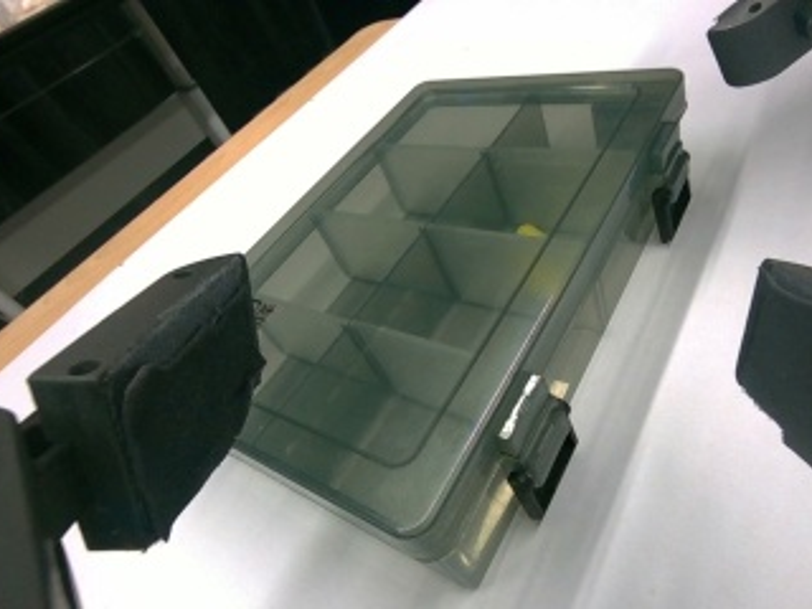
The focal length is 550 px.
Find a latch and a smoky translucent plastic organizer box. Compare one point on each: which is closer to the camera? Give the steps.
Latch: pixel (536, 437), depth ≈ 14.2 cm
Smoky translucent plastic organizer box: pixel (442, 267), depth ≈ 21.1 cm
Compare the depths: 14.2 < 21.1
Answer: latch
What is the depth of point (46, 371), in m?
0.063
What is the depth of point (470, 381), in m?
0.142
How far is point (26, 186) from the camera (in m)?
1.575
